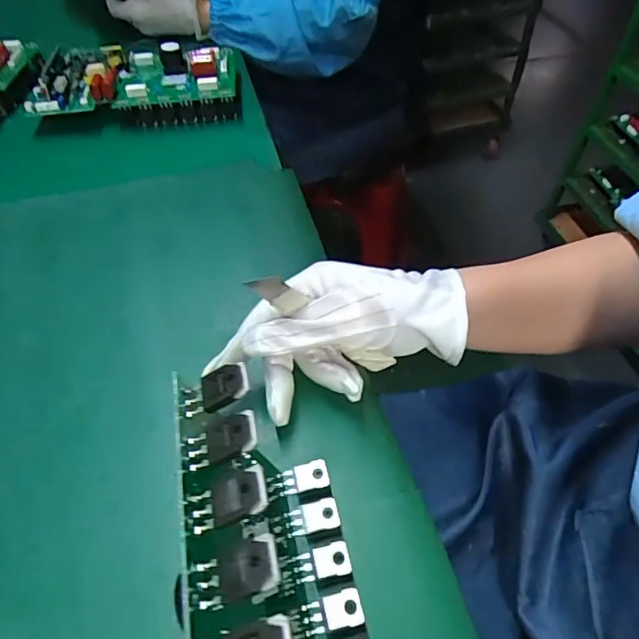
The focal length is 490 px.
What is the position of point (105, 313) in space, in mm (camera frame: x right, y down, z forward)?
(-168, -5, 384)

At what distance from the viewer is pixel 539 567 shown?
0.340 meters

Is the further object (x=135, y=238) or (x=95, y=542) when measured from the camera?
(x=135, y=238)

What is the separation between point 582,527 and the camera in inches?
13.35

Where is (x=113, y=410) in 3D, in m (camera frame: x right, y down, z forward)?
(-0.137, 0.061, 0.325)

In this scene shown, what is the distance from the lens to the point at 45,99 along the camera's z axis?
52.6 centimetres

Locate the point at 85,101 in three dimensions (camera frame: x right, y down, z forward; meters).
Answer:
(-0.253, -0.236, 0.529)

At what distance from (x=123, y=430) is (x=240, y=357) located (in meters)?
0.095

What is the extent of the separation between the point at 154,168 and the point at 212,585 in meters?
0.442

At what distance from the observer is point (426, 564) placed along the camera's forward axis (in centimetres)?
26.0

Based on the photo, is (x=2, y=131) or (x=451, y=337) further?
(x=2, y=131)

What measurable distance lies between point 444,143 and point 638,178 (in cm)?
69.4

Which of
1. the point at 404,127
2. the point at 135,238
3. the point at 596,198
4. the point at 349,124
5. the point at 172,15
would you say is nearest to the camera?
the point at 135,238

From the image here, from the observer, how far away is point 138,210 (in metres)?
0.472

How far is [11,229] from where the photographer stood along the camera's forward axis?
0.450 metres

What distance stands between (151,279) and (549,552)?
14.41 inches

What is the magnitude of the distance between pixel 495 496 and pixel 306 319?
0.207m

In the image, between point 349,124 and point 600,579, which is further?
point 349,124

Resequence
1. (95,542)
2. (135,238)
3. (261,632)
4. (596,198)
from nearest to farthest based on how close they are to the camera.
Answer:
(261,632), (95,542), (135,238), (596,198)

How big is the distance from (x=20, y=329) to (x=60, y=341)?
3.8 centimetres

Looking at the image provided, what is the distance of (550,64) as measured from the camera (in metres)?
2.347

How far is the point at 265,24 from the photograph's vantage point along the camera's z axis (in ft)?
2.121

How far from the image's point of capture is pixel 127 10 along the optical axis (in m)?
0.655
